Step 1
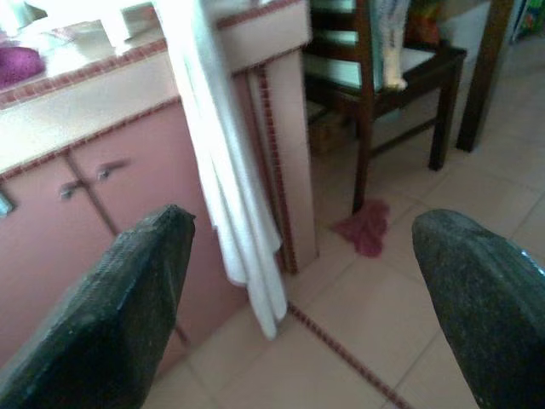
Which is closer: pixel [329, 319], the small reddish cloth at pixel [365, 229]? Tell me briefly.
Closer: pixel [329, 319]
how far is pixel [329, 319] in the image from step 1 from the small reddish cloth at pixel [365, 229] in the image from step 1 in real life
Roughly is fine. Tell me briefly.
Straight line: 333 millimeters.
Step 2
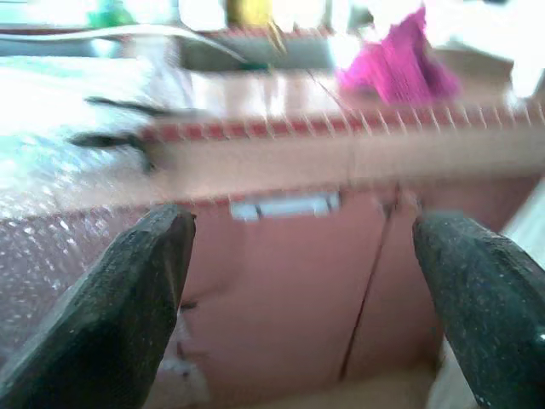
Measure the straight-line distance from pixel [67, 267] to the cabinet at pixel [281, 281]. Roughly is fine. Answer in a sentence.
That's roughly 312 millimeters.
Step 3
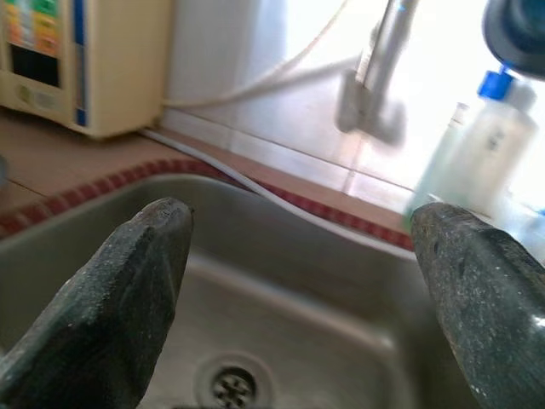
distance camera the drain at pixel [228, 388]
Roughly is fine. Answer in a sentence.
It's roughly 375 millimeters from the lens.
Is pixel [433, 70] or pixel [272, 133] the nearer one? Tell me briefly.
Going with pixel [433, 70].
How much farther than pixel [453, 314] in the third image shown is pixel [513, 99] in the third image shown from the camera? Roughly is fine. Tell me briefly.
About 319 millimeters further away.
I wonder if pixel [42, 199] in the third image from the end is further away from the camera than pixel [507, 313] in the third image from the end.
Yes
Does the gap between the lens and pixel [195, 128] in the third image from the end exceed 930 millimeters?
No
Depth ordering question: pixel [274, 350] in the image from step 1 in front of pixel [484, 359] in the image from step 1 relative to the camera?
No
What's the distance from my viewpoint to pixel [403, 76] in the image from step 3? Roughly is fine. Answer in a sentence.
It's roughly 428 millimeters from the lens.
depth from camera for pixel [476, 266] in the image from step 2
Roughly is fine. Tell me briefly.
About 71 millimeters from the camera.
